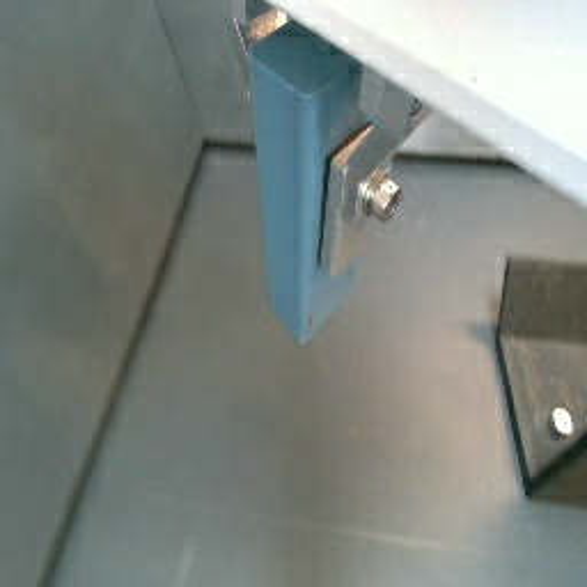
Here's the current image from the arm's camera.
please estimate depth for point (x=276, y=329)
25.7 centimeters
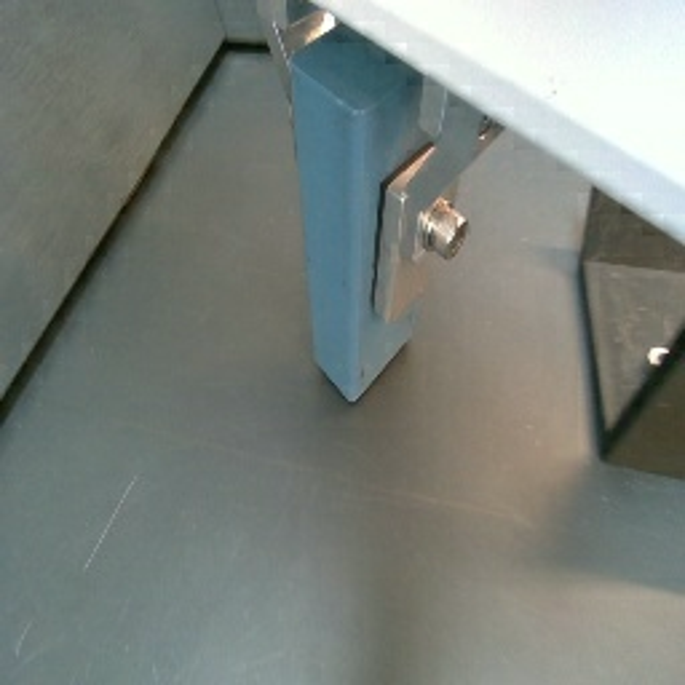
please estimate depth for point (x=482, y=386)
17.9 centimeters
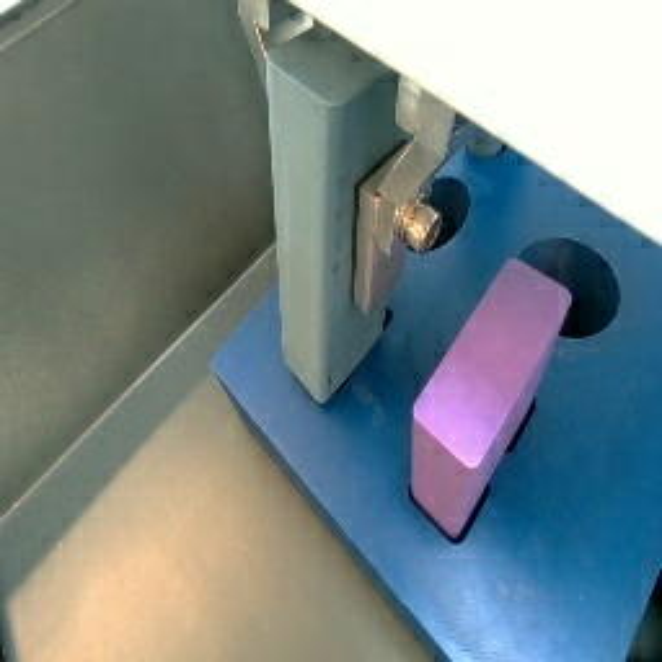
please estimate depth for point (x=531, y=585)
13.0 centimeters
